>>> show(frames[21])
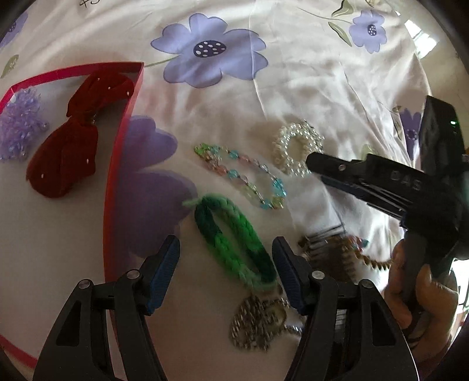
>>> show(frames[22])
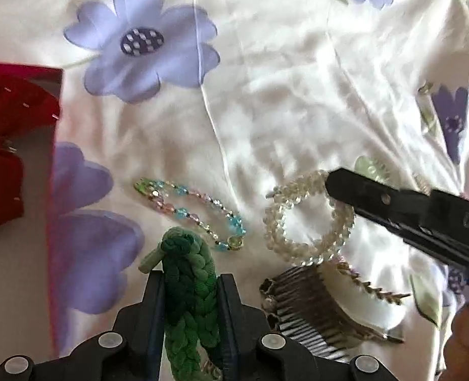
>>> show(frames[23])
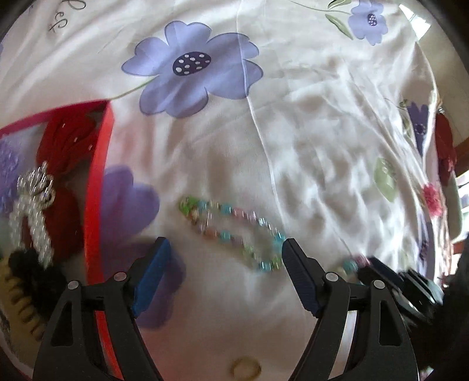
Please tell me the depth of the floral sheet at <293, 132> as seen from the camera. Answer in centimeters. About 16.8 cm.
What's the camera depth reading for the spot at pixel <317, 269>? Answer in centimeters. Looks like 7.8 cm.
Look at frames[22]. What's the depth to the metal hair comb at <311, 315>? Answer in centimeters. It's about 20.1 cm away.
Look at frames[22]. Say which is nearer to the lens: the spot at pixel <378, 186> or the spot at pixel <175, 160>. the spot at pixel <378, 186>
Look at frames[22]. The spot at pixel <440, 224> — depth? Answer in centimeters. About 11.6 cm.
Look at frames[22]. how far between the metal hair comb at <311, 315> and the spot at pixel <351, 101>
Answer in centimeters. Just about 31.0 cm.
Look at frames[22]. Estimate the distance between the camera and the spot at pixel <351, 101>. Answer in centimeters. The depth is 40.3 cm.
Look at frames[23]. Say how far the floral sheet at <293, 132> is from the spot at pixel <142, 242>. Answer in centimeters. I get 16.8 cm.
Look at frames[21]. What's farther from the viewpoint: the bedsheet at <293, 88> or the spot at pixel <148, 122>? The bedsheet at <293, 88> is the farther one.
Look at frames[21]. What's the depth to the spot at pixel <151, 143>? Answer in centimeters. I'd say 14.2 cm.
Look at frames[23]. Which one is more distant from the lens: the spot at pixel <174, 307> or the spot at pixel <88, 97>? The spot at pixel <88, 97> is more distant.
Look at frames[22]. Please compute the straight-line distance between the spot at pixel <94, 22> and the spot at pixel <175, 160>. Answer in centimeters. They're about 16.8 cm apart.
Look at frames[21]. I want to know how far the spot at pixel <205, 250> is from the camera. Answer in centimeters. It's about 12.2 cm away.
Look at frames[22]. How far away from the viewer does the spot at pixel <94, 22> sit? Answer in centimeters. Roughly 25.3 cm from the viewpoint.
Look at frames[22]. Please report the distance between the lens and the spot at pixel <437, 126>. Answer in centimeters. It's roughly 58.4 cm from the lens.
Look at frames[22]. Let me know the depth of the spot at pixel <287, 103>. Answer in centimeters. 32.9 cm, roughly.
